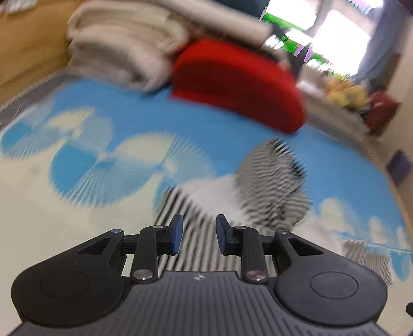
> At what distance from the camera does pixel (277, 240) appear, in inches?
approximately 3.3in
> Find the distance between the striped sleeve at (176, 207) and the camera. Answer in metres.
approximately 0.383m
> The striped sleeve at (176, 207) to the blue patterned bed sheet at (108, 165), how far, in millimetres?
approximately 204mm
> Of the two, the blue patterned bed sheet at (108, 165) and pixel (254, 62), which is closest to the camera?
the blue patterned bed sheet at (108, 165)
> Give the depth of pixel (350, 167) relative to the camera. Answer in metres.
approximately 0.756m
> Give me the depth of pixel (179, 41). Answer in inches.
approximately 24.0in
